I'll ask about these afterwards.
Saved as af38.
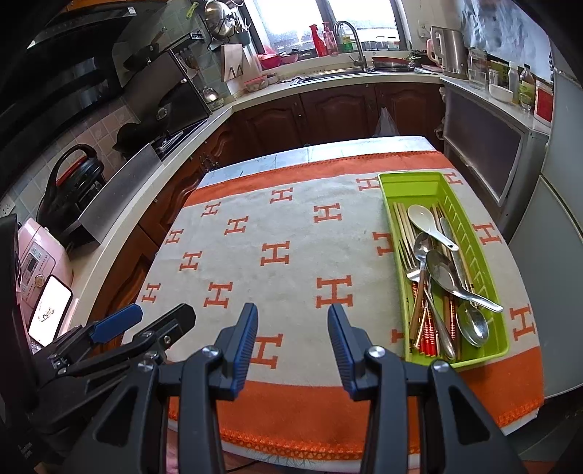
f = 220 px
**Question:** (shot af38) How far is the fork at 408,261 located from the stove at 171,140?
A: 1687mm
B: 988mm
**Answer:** B

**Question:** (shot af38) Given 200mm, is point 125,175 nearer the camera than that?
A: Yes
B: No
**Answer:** B

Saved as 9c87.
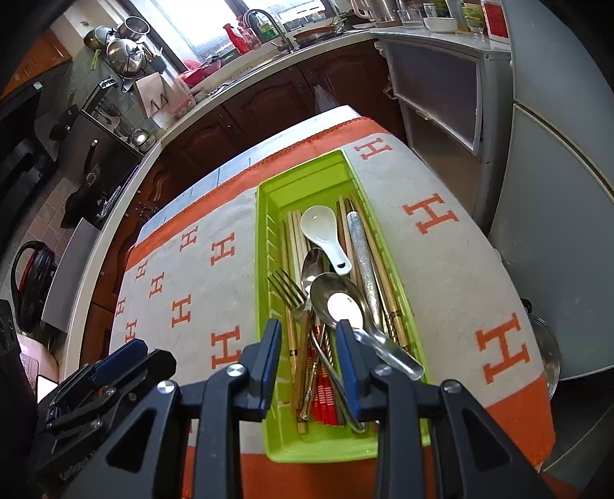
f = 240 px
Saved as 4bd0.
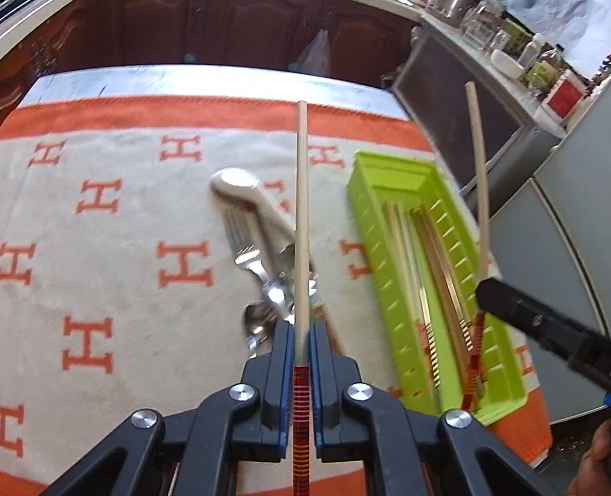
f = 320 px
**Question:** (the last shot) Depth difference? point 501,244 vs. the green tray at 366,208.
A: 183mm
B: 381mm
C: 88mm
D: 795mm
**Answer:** B

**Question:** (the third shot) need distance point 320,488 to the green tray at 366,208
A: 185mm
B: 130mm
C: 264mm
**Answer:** C

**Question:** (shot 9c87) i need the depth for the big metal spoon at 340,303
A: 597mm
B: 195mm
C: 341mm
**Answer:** B

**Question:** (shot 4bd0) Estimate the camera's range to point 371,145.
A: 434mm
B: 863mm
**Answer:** A

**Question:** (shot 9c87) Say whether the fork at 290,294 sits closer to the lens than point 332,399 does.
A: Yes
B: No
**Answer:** B

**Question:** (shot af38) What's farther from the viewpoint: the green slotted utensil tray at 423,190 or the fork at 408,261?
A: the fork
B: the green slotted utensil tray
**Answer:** B

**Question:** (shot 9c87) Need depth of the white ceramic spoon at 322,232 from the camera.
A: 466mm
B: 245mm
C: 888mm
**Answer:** B

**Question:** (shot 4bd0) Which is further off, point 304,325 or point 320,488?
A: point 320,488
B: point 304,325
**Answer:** A

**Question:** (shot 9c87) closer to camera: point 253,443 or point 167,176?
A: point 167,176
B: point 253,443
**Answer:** B

